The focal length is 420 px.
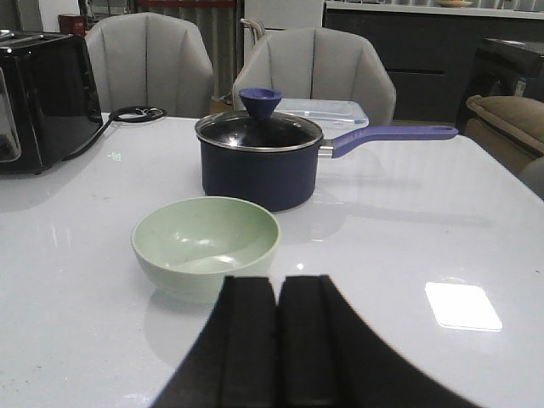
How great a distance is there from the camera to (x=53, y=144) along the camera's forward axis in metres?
0.633

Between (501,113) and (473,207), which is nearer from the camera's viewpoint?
(473,207)

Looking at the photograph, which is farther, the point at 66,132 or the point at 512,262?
the point at 66,132

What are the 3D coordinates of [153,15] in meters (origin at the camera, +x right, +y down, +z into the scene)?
(-0.434, -0.669, 1.581)

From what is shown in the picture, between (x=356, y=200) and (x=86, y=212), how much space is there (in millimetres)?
358

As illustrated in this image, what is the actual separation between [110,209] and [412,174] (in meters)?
0.464

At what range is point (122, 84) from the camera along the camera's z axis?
1559mm

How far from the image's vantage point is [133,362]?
324mm

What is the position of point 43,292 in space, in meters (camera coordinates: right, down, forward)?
(-0.208, 0.091, 0.390)

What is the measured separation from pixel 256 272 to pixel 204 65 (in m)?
1.279

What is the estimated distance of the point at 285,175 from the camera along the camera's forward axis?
0.521m

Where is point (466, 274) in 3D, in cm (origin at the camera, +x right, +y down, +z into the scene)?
(20.7, 8.4, 44.4)

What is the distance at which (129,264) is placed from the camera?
1.433ft

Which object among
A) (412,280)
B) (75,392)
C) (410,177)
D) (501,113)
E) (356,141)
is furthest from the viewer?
(501,113)

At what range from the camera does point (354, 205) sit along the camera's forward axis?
22.68 inches

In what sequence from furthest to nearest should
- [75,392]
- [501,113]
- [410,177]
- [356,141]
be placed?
[501,113] → [410,177] → [356,141] → [75,392]

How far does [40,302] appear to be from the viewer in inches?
14.89

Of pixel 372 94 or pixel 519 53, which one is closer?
pixel 372 94

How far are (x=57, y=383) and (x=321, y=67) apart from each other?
129.3cm

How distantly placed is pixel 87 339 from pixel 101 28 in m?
1.473

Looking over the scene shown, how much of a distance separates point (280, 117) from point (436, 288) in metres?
0.298

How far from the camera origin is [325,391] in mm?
75

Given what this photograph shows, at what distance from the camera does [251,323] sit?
9.1 cm
